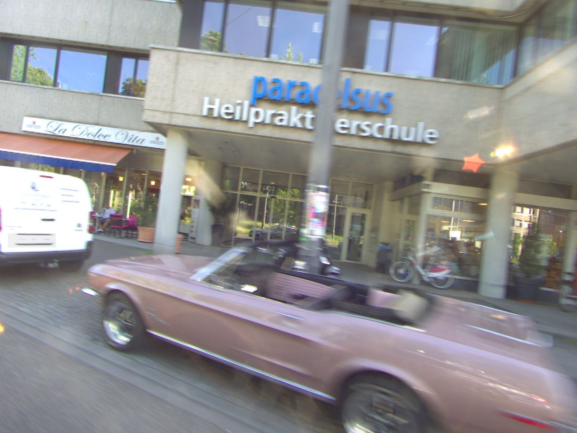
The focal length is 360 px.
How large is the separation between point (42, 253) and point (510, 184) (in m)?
11.2

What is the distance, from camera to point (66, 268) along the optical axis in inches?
268

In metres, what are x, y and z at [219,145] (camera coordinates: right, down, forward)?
(-2.25, -2.22, 11.56)

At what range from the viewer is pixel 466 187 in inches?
422

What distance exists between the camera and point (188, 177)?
16627 mm

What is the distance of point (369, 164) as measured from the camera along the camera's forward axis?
1157cm

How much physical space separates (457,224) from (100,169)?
2595 centimetres

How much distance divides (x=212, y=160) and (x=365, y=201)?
23.5ft

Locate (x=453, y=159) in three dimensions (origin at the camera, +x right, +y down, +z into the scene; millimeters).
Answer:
(4347, -1444, 9524)

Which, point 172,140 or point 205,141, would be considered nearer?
point 172,140

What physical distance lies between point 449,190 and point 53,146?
14813 mm

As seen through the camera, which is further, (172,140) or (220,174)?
(220,174)

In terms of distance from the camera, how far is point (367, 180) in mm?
14891

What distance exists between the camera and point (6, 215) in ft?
17.8

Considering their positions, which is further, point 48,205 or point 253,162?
point 253,162

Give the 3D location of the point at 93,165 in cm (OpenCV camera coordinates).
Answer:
(-739, -187, 1337)

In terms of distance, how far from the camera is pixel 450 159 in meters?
9.56

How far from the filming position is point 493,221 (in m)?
10.2

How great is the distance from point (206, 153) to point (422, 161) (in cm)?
769

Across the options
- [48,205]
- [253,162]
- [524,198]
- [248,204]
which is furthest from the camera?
[248,204]

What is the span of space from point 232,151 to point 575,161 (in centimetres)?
957

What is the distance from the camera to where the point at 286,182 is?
51.4 ft

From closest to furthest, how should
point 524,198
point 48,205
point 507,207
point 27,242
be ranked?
point 27,242
point 48,205
point 507,207
point 524,198
